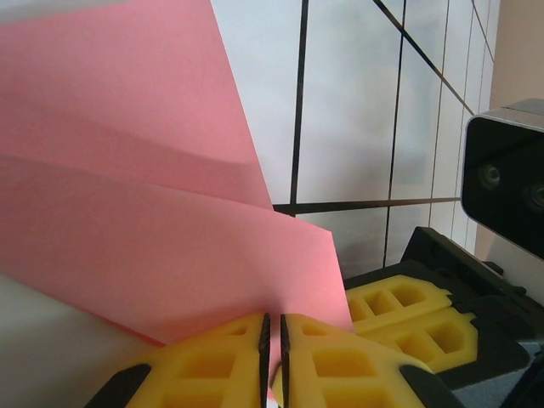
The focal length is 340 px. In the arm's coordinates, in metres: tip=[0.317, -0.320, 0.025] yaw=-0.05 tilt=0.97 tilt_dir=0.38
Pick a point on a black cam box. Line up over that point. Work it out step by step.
Black cam box: at (506, 183)
Where the gripper would land: (274, 328)
Gap right in the picture ≈ 0.063 m
Gap up in the picture ≈ 0.039 m
Picture right, in the arm's axes = (cos(yaw), sin(yaw)) = (cos(-0.05), sin(-0.05)) = (0.999, -0.050)
Picture up, in the arm's axes = (-sin(yaw), cos(yaw)) = (0.050, 0.999)
Move = gap right × picture right + gap up × picture up = 0.063 × (0.999, -0.050) + 0.039 × (0.050, 0.999) = (0.065, 0.036) m
New position = tip + move = (0.317, -0.320) + (0.065, 0.036) = (0.382, -0.284) m
Length of the move = √(0.065² + 0.036²) = 0.074 m
Lined up before moving (within 0.02 m)? 0.074 ≥ 0.02, so no
